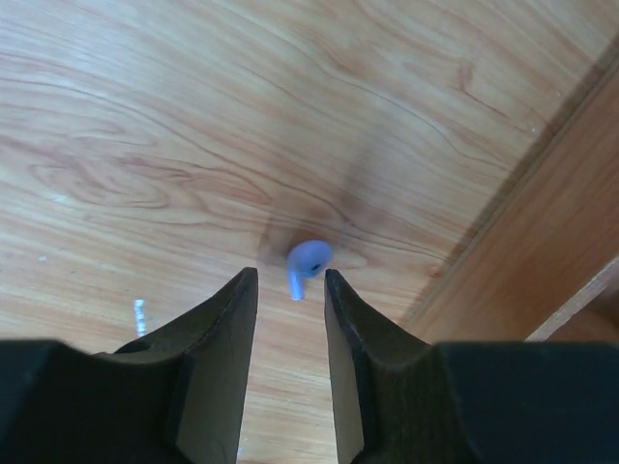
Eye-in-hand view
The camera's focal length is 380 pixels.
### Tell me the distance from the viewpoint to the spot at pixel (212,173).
I'd say 13.4 cm.

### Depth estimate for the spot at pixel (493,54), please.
11.6 cm or so.

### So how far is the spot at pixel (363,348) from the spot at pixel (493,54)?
About 10.0 cm.

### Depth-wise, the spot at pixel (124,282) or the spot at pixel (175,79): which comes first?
Should be the spot at pixel (175,79).

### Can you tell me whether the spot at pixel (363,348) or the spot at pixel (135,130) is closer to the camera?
Should be the spot at pixel (363,348).

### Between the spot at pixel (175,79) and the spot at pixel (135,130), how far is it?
It's about 2.2 cm.

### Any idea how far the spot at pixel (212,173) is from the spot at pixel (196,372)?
I get 8.2 cm.

